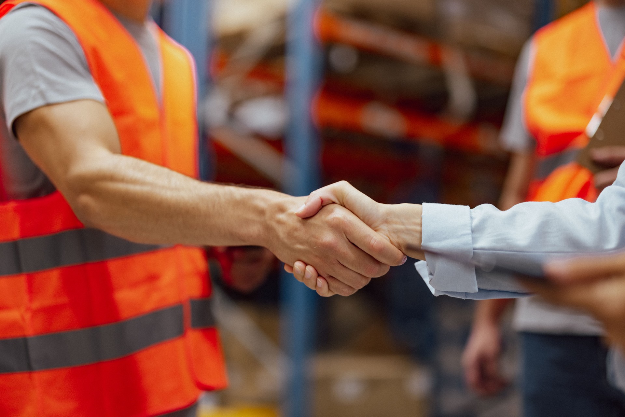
Width across the folded cuff @ (449, 247), please. Report lengths in cm.
5.7 centimetres

Give me the depth of the folded cuff @ (449, 247). Report lengths in cm.
88.5 centimetres

